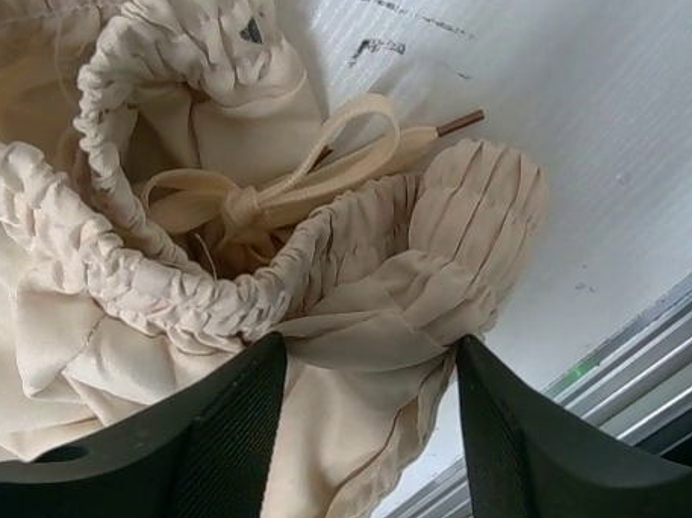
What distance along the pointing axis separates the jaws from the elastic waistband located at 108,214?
about 1.3 cm
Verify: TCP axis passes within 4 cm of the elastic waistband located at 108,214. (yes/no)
no
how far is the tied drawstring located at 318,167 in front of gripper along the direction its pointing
about 4.4 cm
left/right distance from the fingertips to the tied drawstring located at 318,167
left 1.4 cm
